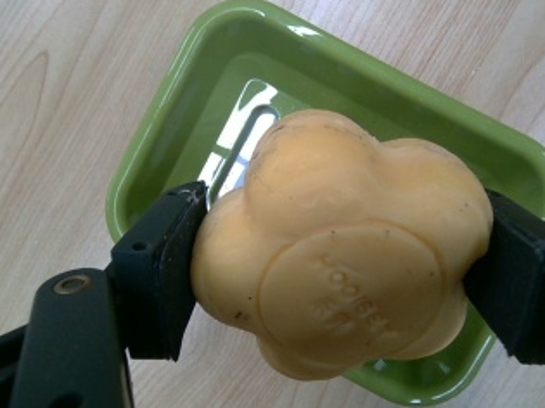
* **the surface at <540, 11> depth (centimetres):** 13.8
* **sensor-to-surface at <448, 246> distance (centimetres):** 6.2
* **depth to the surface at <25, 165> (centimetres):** 15.7
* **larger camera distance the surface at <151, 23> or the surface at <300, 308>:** surface at <151, 23>
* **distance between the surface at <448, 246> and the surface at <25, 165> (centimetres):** 16.3
